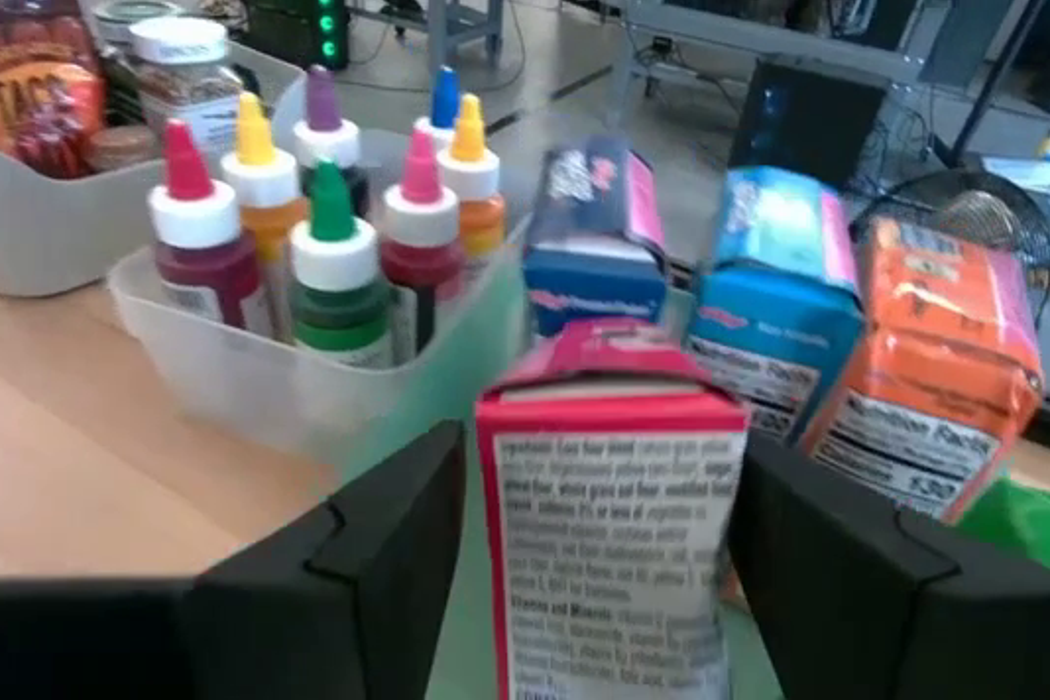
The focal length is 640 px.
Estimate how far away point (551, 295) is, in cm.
15.9
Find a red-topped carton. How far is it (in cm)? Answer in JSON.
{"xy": [610, 514], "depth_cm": 9.0}
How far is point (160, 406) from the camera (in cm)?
27.2
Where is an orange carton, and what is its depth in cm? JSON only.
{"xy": [944, 347], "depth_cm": 14.7}
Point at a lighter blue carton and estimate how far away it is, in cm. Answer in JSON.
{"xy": [771, 288], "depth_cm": 16.2}
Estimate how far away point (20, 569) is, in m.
0.210
